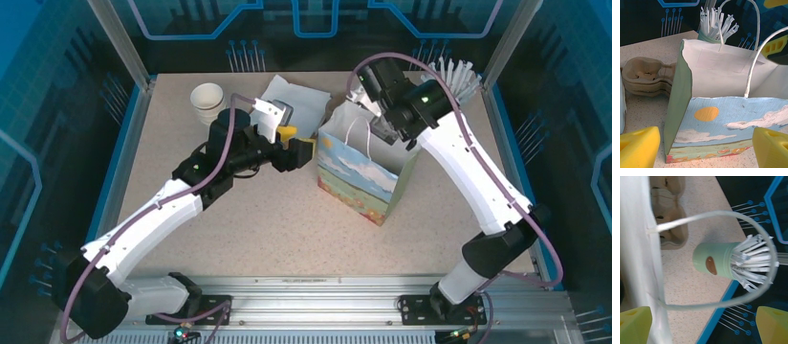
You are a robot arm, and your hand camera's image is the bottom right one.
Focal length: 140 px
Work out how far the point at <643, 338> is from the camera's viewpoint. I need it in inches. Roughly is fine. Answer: 3 inches.
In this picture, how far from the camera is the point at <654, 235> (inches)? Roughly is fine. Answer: 4 inches.
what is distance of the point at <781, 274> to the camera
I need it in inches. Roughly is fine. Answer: 23 inches.
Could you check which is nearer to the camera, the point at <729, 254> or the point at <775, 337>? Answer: The point at <775, 337>.
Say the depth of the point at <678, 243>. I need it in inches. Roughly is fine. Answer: 12 inches.
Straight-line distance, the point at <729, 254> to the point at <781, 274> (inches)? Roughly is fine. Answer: 14 inches.
